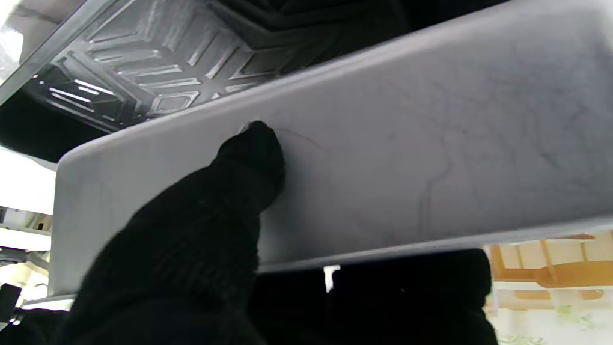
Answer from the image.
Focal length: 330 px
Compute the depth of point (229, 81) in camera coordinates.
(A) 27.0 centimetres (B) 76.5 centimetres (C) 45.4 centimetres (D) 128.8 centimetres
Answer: A
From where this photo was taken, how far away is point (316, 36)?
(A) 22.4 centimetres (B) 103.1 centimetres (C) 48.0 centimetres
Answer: A
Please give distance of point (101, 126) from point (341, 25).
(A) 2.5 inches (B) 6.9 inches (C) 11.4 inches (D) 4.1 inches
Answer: C
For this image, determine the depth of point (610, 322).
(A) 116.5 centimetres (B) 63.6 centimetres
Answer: B
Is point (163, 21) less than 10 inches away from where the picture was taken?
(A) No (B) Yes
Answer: B
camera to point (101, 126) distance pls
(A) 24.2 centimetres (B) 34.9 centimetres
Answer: B
